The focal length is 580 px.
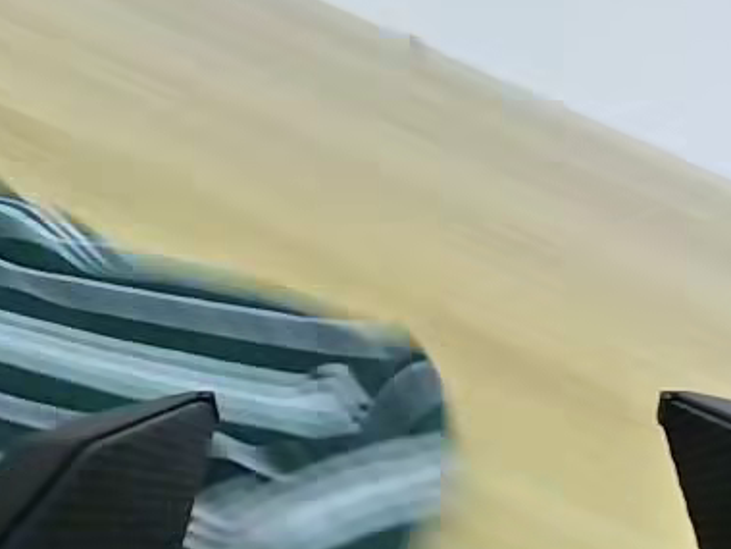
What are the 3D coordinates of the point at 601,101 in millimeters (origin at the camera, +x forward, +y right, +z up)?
(473, 190, 139)

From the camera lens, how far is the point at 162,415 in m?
0.09

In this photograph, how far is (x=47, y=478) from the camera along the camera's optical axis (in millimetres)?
66

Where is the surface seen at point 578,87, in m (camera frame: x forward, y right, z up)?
(0.476, 0.172, 0.149)

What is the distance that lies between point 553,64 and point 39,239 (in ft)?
1.33

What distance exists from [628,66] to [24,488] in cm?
49.3

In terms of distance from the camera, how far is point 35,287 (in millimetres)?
187

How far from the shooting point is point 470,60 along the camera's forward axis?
50.9cm

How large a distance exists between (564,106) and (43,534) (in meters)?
0.49

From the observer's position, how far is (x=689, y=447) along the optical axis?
8.2 cm

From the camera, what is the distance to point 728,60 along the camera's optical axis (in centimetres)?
42.6

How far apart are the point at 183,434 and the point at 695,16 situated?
1.566 feet

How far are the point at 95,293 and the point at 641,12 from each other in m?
0.43

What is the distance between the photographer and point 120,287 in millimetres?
192

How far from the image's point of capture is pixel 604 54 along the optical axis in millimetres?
459

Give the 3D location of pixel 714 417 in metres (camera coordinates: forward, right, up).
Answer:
(0.075, 0.049, -0.020)

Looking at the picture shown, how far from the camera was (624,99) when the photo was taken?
465 mm
